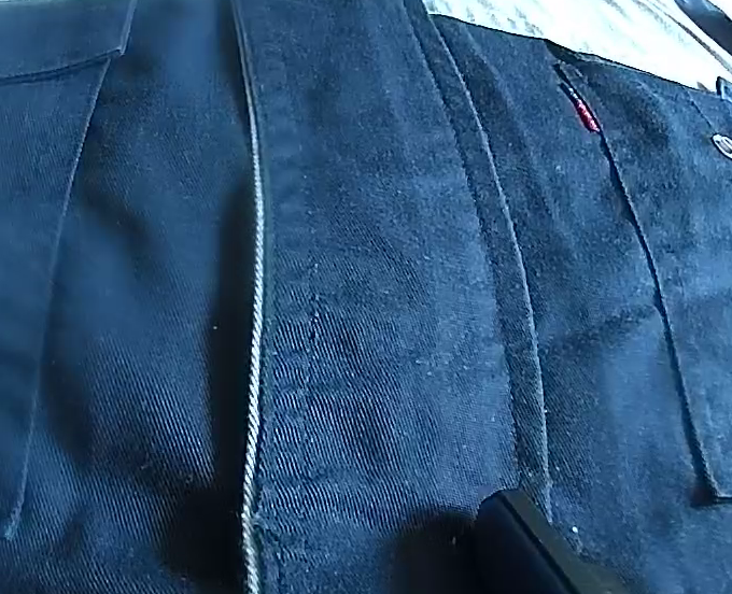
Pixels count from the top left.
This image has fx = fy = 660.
- What's the depth of the spot at pixel (728, 57) in this frame?
- 270 millimetres
- What's the depth of the spot at pixel (317, 338) in this frame?
- 124 millimetres
- What's the depth of the spot at pixel (613, 378) in this frame?
- 140 millimetres
- What's the depth of the spot at pixel (504, 538) in this frame?
- 100 millimetres
- What's the depth of the spot at pixel (677, 67) in this frame?
- 243 millimetres
- What's the depth of the spot at pixel (610, 270) in this frame?
- 157 millimetres
